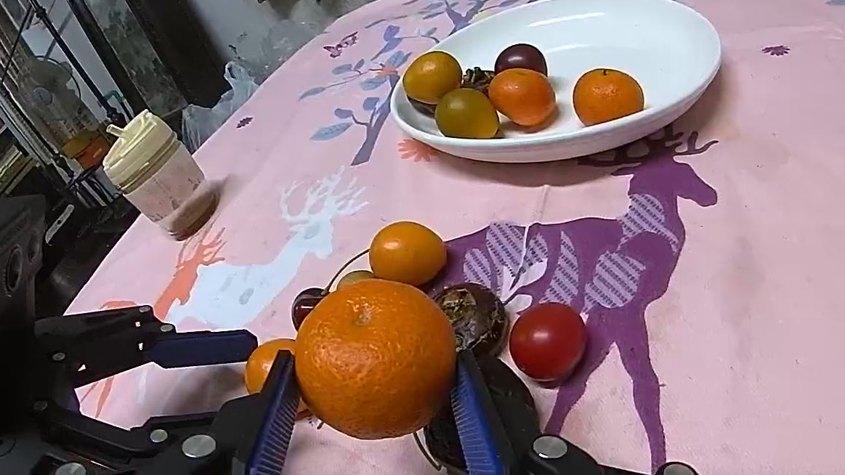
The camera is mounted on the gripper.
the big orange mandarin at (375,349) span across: 4 centimeters
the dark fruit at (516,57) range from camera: 28 centimeters
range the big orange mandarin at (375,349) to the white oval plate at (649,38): 34 centimeters
